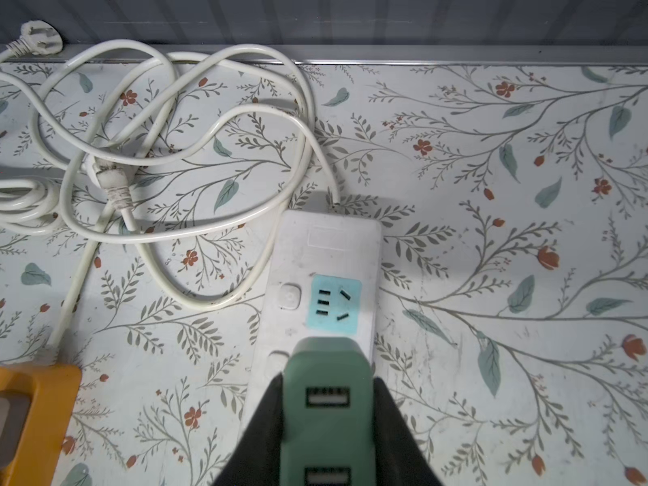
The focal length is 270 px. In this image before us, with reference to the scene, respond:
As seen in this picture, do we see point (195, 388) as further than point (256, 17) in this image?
No

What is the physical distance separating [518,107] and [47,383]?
0.424 meters

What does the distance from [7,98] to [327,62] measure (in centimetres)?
35.2

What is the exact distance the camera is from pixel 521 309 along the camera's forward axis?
200 mm

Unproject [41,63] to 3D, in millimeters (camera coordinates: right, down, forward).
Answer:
(-321, -192, 311)

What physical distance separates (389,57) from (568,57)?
17.2 cm

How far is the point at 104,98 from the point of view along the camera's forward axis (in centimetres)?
28.6

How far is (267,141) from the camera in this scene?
25.5cm

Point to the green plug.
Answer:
(327, 365)

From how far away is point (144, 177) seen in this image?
0.259 m

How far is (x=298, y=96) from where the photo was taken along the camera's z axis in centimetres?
24.9

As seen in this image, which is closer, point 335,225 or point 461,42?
point 335,225

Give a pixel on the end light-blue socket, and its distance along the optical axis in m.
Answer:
(334,304), 0.187 m

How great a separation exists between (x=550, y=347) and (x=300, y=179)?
222 millimetres

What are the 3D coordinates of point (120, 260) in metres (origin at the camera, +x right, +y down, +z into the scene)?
(-0.177, 0.014, 0.242)

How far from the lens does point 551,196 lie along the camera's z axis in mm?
216

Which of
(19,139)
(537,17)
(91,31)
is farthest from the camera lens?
(91,31)

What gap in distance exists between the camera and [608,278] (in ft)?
0.650

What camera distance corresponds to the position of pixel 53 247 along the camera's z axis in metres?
0.252
